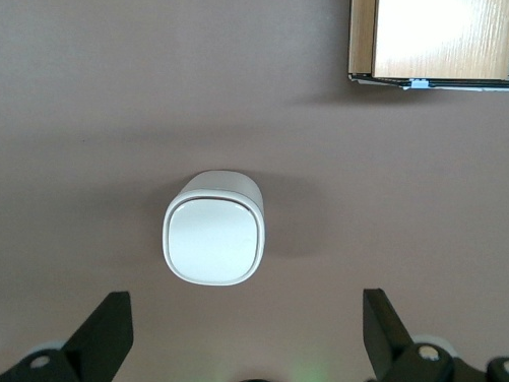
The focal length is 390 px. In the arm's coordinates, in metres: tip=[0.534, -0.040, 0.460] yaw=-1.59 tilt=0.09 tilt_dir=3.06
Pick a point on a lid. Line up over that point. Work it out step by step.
Lid: pixel (213, 245)
Going straight down, the gripper lands at: (272, 122)
Gap right in the picture ~ -0.077 m
Gap up in the picture ~ -0.142 m
Picture right, in the arm's axes = (cos(yaw), sin(yaw)) = (cos(-1.59), sin(-1.59)) = (-0.019, -1.000)
Picture up, in the arm's axes = (-sin(yaw), cos(yaw)) = (1.000, -0.019)
Move = gap right * picture right + gap up * picture up = -0.077 * (-0.019, -1.000) + (-0.142) * (1.000, -0.019) = (-0.141, 0.080) m
New position = tip + move = (0.534, -0.040) + (-0.141, 0.080) = (0.393, 0.040) m
Distance to move = sqrt((-0.141)**2 + 0.080**2) = 0.162 m
Lined up before the move (within 0.02 m)? 0.162 >= 0.02, so no
